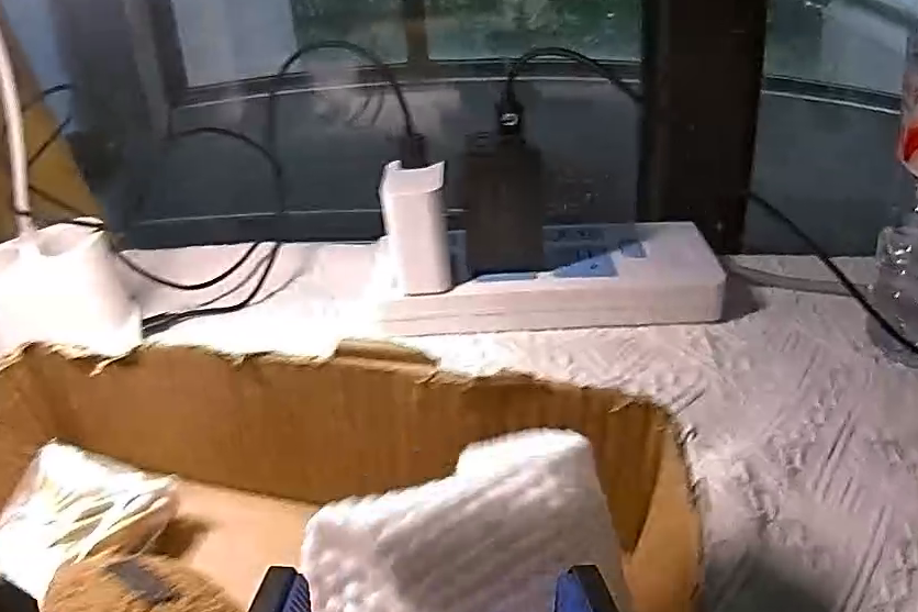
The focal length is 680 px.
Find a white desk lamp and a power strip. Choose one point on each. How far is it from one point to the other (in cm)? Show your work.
White desk lamp: pixel (54, 282), depth ≈ 32.5 cm
Power strip: pixel (651, 273), depth ≈ 33.9 cm
Offset across the image ≈ 32.2 cm
Depth offset = 33.9 − 32.5 = 1.4 cm
Straight-line distance = √(offset across the image² + depth offset²) = √(32.2² + 1.4²) = 32.2 cm
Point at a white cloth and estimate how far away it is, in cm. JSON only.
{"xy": [432, 580], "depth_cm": 12.2}
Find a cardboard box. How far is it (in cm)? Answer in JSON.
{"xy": [261, 442], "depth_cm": 25.2}
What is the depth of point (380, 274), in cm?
36.2
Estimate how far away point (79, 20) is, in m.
0.400
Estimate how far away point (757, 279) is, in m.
0.369
